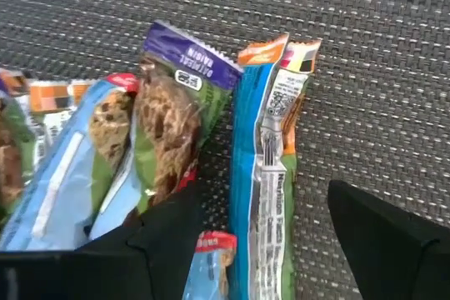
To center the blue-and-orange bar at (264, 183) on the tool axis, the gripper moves 0.2 cm to the left and 0.3 cm up.
